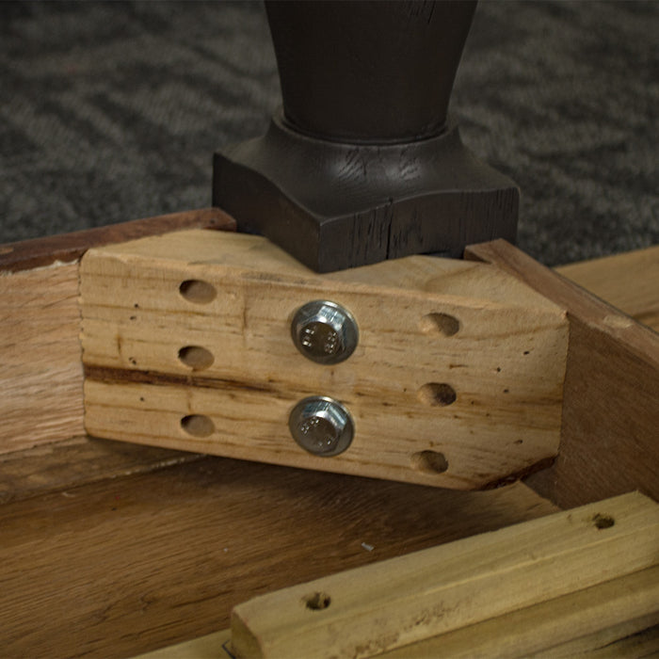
Q: Estimate the real-world distance between the wooden corner brace block at pixel <249, 369> and the hex bolt head at pixel <321, 425>.
A: 0.026 metres
Q: Checking: how far is the hex bolt head at pixel <321, 425> from my camera right now?
A: 0.435 metres
Q: Let me know whether pixel <547, 349> is farther from the camera than 0.18 metres. (yes/no)
A: Yes
Q: What's the depth of the silver bolt at pixel <325, 331> in this frame?
A: 0.422 metres
Q: Camera distance of the wooden corner brace block at pixel <249, 369>?
A: 0.440 metres
Q: Depth to the tapered leg base block at pixel <362, 196>, please.
A: 0.444 metres
